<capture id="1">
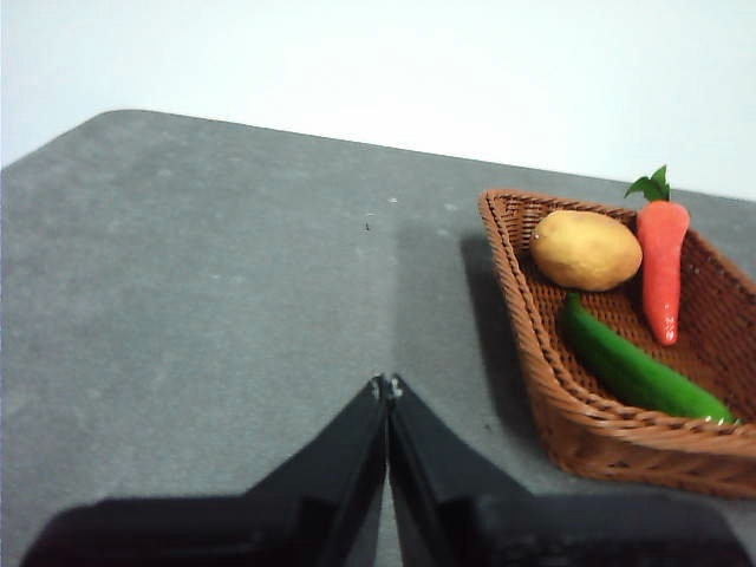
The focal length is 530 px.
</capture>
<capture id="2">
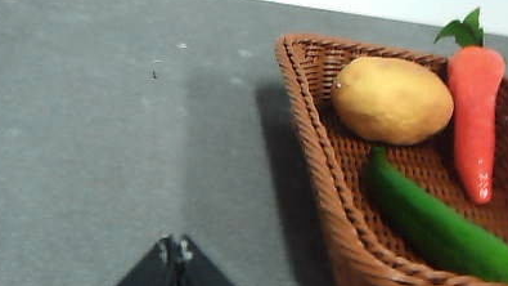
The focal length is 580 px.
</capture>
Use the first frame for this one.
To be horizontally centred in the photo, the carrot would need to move left.
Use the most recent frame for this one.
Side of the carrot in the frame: right.
